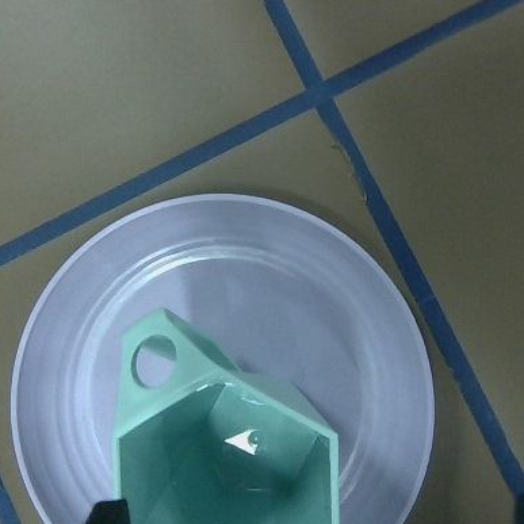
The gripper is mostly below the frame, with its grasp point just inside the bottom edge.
In the end effector's frame, the plate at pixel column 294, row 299's up/down displacement from the approach line is 3 centimeters up.
The forward offset of the plate from the gripper's fingertips along the approach axis is 15 centimeters.
